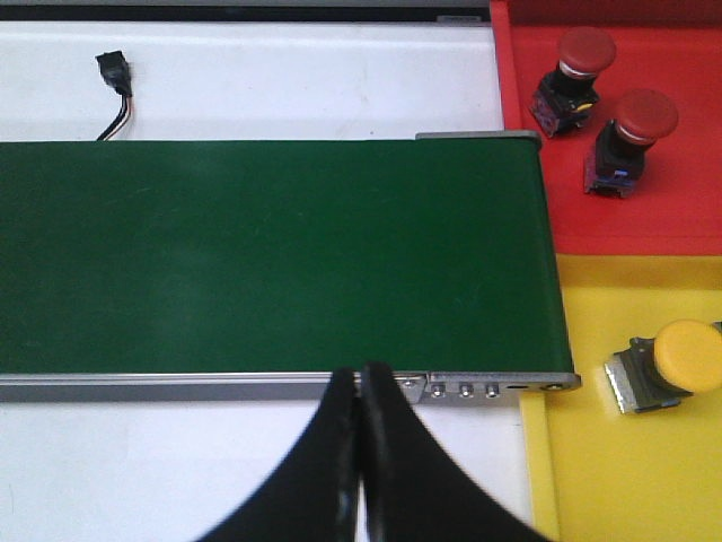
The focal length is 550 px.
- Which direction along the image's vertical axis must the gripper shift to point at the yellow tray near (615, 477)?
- Camera frame says down.
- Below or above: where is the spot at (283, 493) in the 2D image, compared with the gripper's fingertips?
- In the 2D image, the spot at (283, 493) is below the gripper's fingertips.
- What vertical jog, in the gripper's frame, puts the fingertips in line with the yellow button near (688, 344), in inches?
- Move 2.8 in down.
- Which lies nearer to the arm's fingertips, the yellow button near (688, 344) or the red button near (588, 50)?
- closer: the yellow button
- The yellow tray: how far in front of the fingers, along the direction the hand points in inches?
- 6.6 in or so.
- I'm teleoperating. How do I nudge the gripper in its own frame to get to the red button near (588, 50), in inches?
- It's 5.8 in right, 2.7 in up and 11.8 in forward.
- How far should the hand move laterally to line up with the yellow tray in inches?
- Should be 5.8 in right.
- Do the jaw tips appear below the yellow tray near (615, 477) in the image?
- No.
